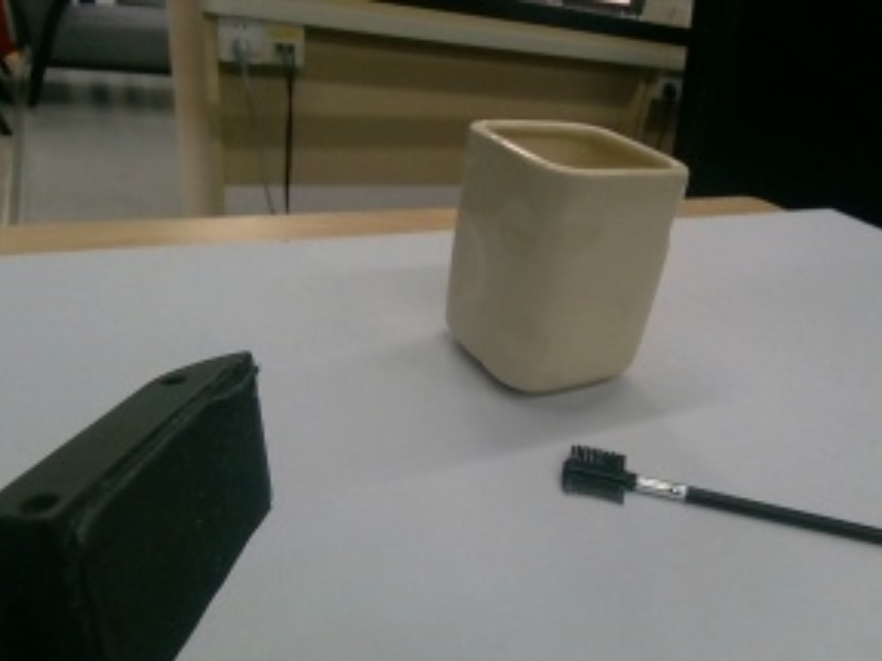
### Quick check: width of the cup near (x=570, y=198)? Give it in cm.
9.3 centimeters

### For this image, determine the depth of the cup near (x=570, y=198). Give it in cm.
25.8 centimeters

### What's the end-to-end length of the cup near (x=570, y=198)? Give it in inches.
5.4 inches

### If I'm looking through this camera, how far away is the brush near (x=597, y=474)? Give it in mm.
268 millimeters

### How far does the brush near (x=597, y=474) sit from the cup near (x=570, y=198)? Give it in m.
0.109 meters

